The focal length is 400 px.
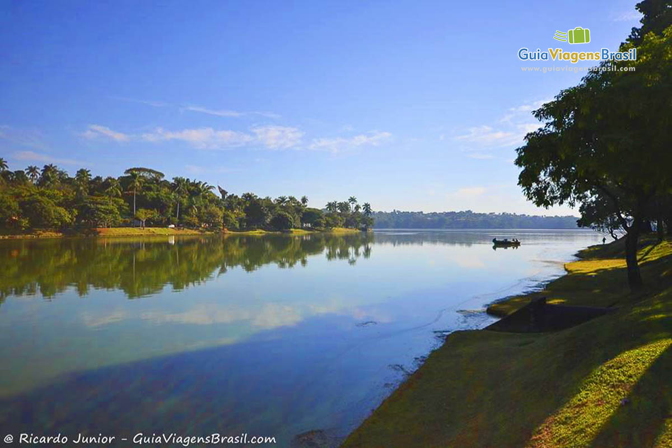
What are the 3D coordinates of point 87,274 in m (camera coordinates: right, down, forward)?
(-25.36, 5.11, 40.50)

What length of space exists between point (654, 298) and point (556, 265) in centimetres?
4572

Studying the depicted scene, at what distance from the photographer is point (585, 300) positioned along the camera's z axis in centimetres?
2348

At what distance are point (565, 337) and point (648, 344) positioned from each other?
123 inches

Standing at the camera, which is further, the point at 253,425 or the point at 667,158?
the point at 667,158

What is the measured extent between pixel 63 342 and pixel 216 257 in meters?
43.1

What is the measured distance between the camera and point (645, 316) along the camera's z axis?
1051 centimetres

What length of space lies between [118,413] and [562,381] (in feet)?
40.0

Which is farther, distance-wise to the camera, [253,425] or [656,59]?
[656,59]

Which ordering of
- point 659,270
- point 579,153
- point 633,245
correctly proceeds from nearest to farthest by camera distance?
point 579,153, point 633,245, point 659,270

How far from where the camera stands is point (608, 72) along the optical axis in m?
17.2

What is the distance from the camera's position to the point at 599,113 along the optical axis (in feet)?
53.1

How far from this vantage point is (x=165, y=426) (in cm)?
1123

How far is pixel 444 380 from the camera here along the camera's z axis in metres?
12.8

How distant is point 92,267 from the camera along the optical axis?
1802 inches

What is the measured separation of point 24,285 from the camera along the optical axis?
32.9 meters

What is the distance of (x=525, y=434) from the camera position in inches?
294

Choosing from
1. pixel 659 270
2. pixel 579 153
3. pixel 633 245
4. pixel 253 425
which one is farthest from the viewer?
pixel 659 270

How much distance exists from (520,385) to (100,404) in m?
12.4

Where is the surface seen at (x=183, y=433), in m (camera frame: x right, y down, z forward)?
(-4.19, 5.74, 10.91)

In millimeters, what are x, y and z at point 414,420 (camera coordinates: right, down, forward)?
(2027, 5072, 10242)

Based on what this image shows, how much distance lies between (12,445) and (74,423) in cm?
142
